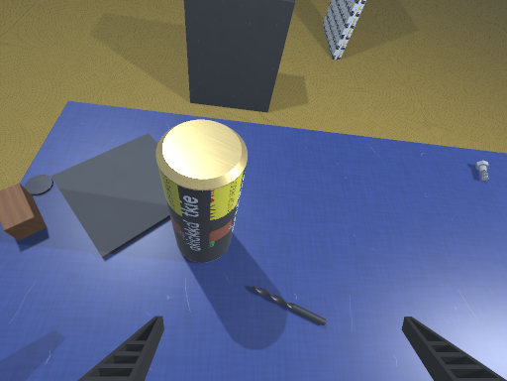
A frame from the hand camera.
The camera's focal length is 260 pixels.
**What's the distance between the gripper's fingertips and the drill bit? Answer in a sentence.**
The fingertips are 13.8 centimeters from the drill bit.

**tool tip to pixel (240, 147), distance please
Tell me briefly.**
Estimated at 9.5 centimeters.

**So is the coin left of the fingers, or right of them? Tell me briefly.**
left

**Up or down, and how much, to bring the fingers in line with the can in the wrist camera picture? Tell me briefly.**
4.5 centimeters up.

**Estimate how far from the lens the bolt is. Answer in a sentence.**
That's 36.9 centimeters.

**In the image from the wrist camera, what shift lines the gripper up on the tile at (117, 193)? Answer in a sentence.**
15.1 centimeters left and 0.1 centimeters up should do it.

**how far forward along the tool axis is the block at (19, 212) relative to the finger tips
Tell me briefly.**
Estimated 12.3 centimeters.

